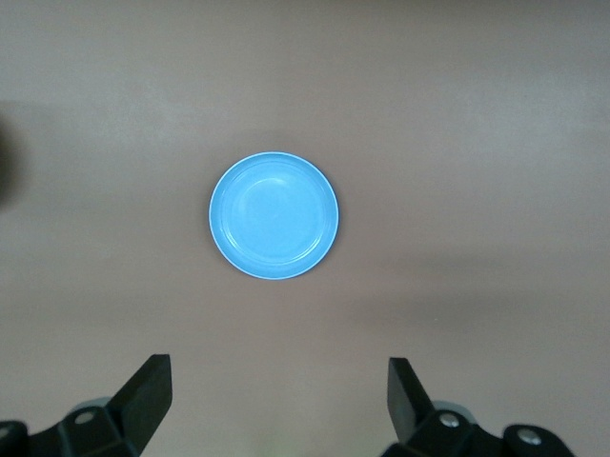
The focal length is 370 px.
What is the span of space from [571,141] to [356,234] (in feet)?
1.222

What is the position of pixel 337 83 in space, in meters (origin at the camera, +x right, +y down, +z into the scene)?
(0.047, -0.225, 0.564)

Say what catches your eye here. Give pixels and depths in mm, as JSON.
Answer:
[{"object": "plate", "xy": [274, 216], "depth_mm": 587}]

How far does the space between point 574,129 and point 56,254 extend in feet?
2.804

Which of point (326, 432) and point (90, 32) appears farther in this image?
point (326, 432)

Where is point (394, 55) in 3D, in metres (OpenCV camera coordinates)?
(0.133, -0.267, 0.560)

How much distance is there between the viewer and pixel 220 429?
635mm

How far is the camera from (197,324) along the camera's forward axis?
61.2 cm

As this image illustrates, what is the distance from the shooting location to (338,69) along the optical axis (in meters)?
0.561

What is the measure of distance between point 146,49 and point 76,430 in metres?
0.587

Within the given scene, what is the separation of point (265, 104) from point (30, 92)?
35.8cm

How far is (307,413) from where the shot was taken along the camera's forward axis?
2.076ft

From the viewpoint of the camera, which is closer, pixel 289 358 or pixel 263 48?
pixel 263 48

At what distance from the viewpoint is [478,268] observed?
0.608 meters

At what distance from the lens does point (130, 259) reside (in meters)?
0.596

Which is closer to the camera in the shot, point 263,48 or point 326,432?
point 263,48

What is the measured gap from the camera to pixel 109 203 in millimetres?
584

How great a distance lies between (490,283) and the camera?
24.08 inches
